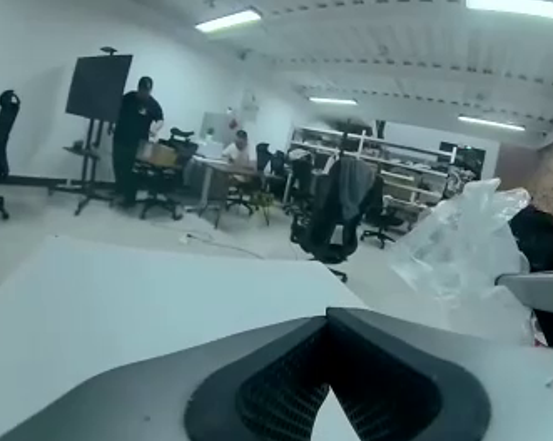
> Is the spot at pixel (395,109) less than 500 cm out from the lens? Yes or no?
Yes
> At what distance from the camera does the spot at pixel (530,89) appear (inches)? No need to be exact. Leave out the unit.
74
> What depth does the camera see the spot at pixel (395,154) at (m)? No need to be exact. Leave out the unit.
4.01
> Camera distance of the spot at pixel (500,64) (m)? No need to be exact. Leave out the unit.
1.87
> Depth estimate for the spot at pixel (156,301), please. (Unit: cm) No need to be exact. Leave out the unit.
49
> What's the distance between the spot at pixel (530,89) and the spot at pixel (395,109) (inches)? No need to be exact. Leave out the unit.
88
